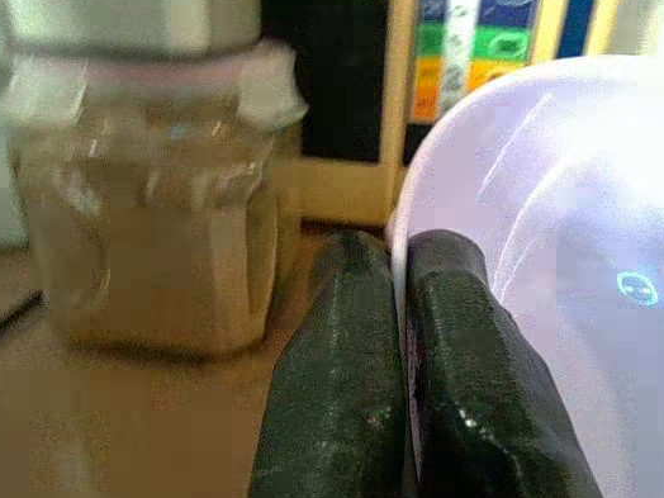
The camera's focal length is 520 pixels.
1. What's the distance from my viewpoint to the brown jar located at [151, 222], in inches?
9.0 inches
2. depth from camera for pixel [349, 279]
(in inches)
3.0 inches
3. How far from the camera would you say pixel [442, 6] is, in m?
0.294 meters
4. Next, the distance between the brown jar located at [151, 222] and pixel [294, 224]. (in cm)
9.7 centimeters
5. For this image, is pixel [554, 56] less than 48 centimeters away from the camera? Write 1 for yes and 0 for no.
1
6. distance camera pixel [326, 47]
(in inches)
12.4 inches
